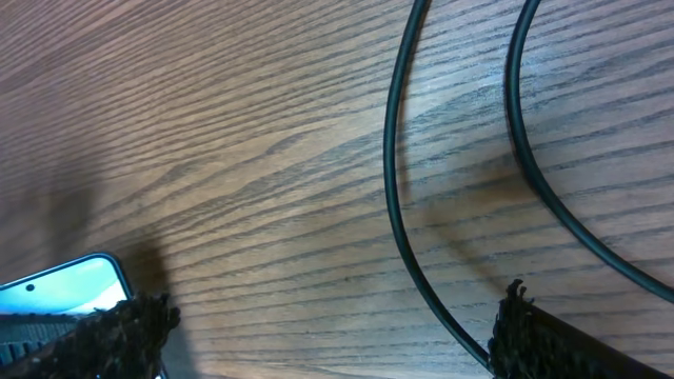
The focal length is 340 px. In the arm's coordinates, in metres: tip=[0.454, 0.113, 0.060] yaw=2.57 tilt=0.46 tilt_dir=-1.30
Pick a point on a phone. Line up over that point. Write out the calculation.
Phone: at (80, 287)
Spot straight below the gripper: (384, 246)
Error right in the picture ~ -0.155 m
Error up in the picture ~ -0.029 m
Picture right, in the arm's axes = (cos(yaw), sin(yaw)) = (cos(2.57), sin(2.57)) = (-0.841, 0.541)
Picture up, in the arm's axes = (-sin(yaw), cos(yaw)) = (-0.541, -0.841)
Move = error right * picture right + error up * picture up = -0.155 * (-0.841, 0.541) + (-0.029) * (-0.541, -0.841) = (0.146, -0.059) m
New position = tip + move = (0.454, 0.113) + (0.146, -0.059) = (0.600, 0.054) m
Length of the move = sqrt(0.146**2 + (-0.059)**2) = 0.157 m
Lined up to begin with (within 0.02 m)? 0.157 >= 0.02, so no
